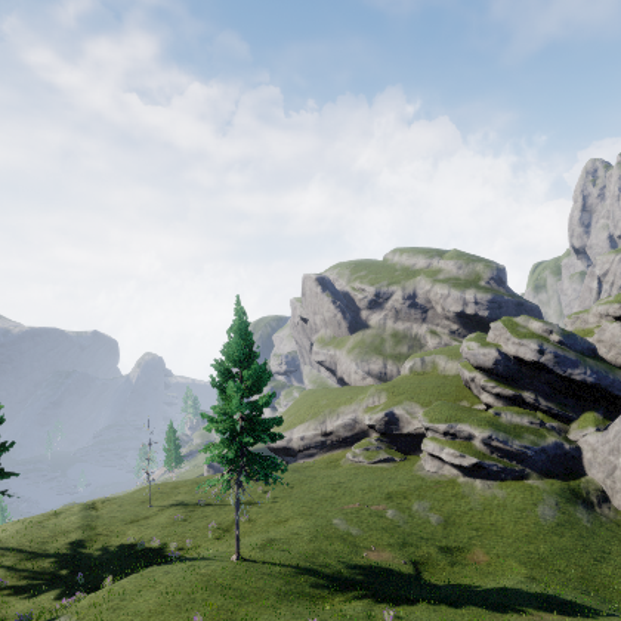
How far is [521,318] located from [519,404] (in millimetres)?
9573

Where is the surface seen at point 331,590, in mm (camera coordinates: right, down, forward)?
(1211, 15187, 24291)

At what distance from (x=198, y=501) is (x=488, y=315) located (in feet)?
159

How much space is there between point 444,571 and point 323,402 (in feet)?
113

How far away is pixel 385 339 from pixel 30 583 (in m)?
56.3

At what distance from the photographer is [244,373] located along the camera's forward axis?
27.8 m

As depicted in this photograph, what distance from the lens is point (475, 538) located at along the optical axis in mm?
32648

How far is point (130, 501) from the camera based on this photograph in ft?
142

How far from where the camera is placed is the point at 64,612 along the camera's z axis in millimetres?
22012

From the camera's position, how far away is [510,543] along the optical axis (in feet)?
105

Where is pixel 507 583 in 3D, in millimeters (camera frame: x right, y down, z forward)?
(12020, 16661, 26213)

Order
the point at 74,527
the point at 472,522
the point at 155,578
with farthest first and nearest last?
the point at 74,527 → the point at 472,522 → the point at 155,578

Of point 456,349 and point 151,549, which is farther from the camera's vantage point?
point 456,349

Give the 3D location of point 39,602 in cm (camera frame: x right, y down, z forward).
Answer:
(-1478, 1625, 2669)

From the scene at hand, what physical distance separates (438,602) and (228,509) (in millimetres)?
21014

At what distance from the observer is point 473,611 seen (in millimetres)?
22162

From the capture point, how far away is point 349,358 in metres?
75.0

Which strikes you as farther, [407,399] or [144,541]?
[407,399]

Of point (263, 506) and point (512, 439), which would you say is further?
point (512, 439)

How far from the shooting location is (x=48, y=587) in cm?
2867

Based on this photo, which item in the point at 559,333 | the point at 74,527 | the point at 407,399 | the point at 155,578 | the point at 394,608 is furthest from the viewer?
the point at 407,399

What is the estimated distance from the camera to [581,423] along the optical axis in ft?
144

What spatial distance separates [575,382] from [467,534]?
20.8 m
